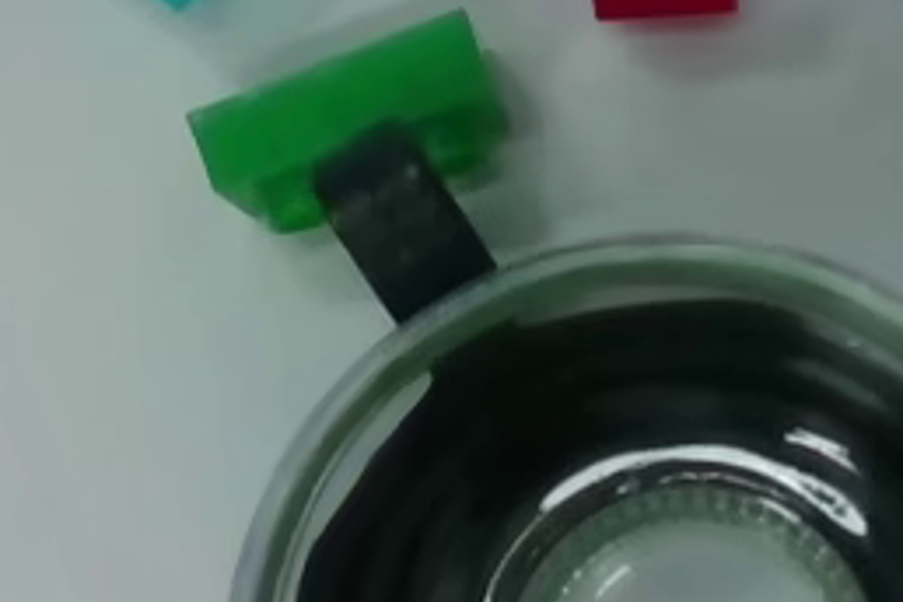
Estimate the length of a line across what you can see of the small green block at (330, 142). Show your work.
Real span ≈ 3.0 cm
Opposite edges: (216, 186), (491, 81)
Apparent span = √((491 − 216)² + (186 − 81)²) = 294 px
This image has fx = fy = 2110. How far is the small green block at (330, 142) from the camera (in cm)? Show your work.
Depth = focal length × real span ÷ apparent span = 2110 × 3.0 ÷ 294 = 21.5 cm
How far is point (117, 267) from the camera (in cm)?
23.4
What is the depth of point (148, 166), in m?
0.235
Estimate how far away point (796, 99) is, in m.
0.228
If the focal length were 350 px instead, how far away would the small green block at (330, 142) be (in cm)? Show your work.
Depth = focal length × real span ÷ apparent span = 350 × 3.0 ÷ 294 = 3.6 cm
